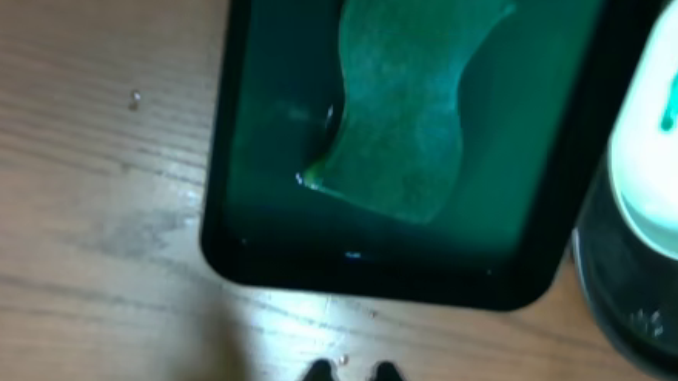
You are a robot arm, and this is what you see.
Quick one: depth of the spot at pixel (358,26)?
21.9 cm
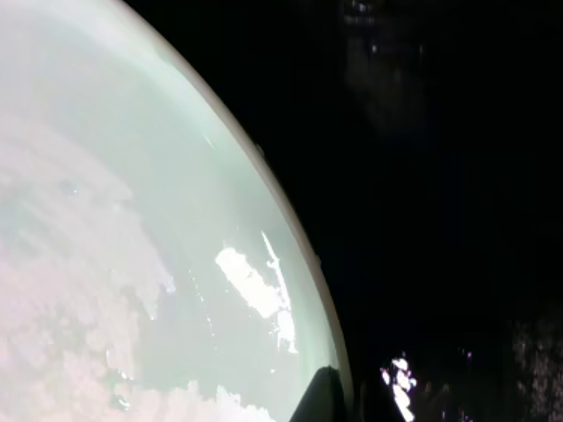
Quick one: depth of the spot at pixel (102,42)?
10.1 cm
